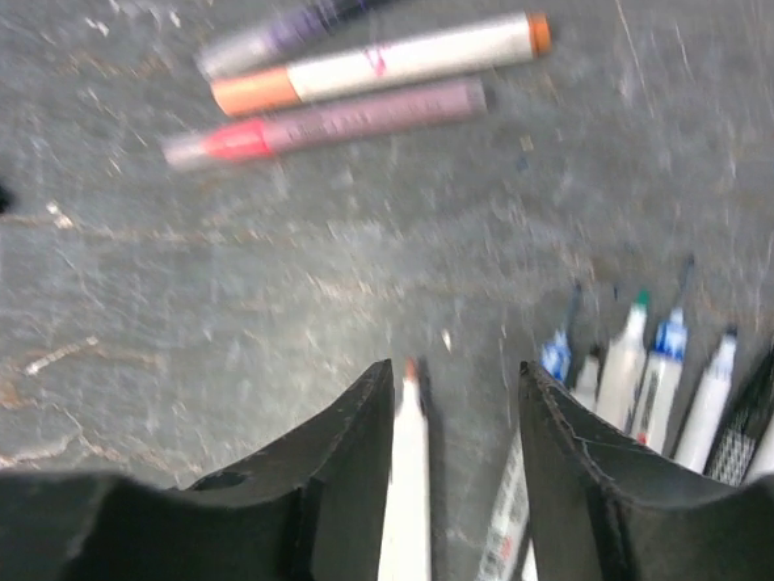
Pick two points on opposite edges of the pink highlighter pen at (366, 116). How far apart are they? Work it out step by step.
True size ~ 12.4 cm
Opposite edges: (165, 155), (485, 94)
Size in pixels = sqrt((485 - 165)**2 + (155 - 94)**2) = 326 px
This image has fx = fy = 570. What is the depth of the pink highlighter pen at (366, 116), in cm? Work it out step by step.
Depth = focal length * true size / size in pixels = 570 * 12.4 / 326 = 21.7 cm
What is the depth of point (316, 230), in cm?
21.0
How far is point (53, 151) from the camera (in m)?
0.226
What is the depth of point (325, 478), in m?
0.075
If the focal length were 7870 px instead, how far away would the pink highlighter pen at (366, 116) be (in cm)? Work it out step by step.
Depth = focal length * true size / size in pixels = 7870 * 12.4 / 326 = 299.3 cm
